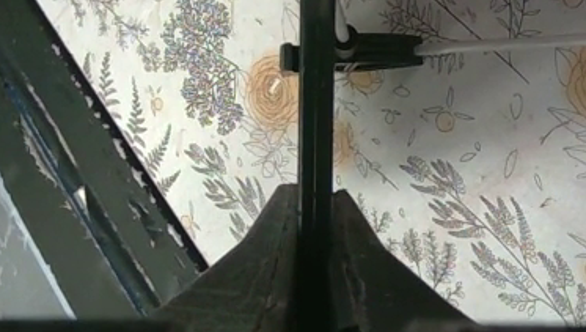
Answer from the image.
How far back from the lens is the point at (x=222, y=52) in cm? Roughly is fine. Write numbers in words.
Thirty-eight centimetres.

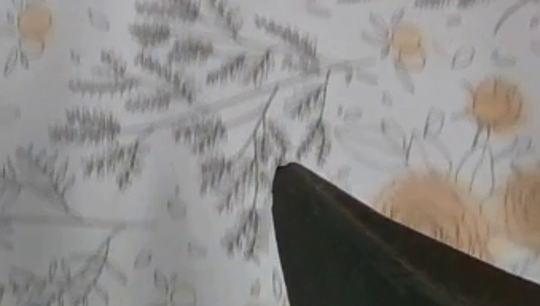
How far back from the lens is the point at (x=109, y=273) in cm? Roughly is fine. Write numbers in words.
Twenty-two centimetres.

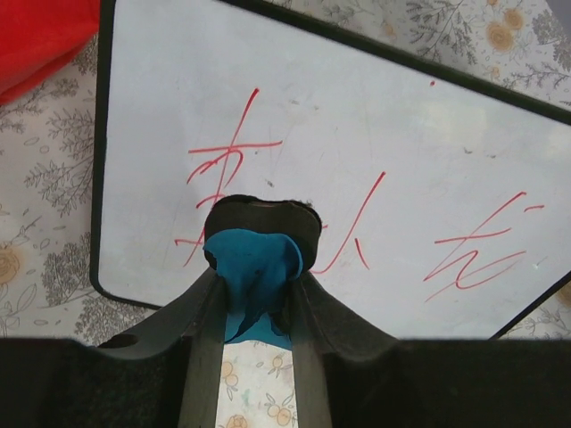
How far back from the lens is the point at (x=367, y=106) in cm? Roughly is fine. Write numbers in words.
Eighteen centimetres.

